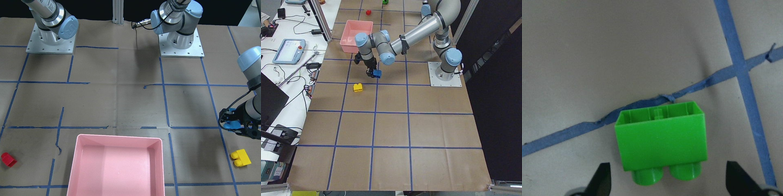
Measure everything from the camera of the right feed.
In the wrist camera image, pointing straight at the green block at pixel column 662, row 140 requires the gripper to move up.
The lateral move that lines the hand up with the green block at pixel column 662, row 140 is 0.6 cm to the left.
